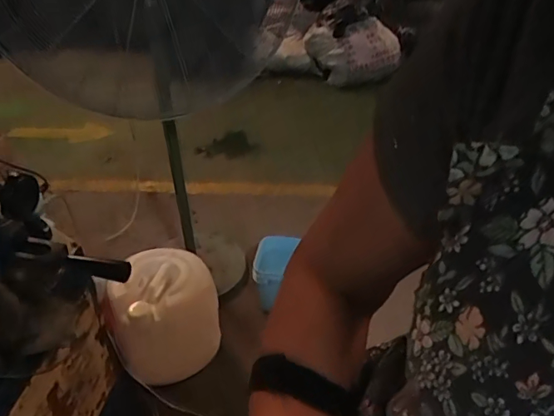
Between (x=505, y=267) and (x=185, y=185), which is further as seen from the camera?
(x=185, y=185)

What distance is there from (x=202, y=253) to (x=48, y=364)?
1.14 metres

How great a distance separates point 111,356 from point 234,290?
2.250 ft

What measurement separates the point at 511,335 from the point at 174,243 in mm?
2027

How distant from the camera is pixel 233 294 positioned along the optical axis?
5.946 feet

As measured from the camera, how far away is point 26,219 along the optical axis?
62.4 centimetres

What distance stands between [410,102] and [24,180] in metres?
0.47

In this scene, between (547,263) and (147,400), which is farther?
(147,400)

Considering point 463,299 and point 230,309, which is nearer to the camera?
point 463,299

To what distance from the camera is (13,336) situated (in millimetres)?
833

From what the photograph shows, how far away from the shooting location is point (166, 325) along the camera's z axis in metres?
1.36

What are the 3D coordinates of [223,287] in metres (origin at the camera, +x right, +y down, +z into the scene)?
(-0.213, 0.315, 1.896)

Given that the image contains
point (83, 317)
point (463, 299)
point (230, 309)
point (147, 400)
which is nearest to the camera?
point (463, 299)

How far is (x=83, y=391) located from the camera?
40.86 inches

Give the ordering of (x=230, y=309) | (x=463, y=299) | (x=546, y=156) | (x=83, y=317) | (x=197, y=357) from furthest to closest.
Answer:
(x=230, y=309)
(x=197, y=357)
(x=83, y=317)
(x=463, y=299)
(x=546, y=156)

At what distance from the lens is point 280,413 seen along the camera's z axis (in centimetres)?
32.4

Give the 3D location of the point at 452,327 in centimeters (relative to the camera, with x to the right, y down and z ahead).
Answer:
(8.3, 5.6, 22.5)

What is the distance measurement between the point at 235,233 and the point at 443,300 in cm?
194.2

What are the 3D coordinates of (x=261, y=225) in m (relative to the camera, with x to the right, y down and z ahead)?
(-0.072, 0.083, 2.226)

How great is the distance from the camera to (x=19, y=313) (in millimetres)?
857

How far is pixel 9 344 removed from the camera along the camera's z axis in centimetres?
82.2

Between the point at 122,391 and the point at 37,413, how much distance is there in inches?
17.33

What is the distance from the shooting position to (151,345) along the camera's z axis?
1.34 meters
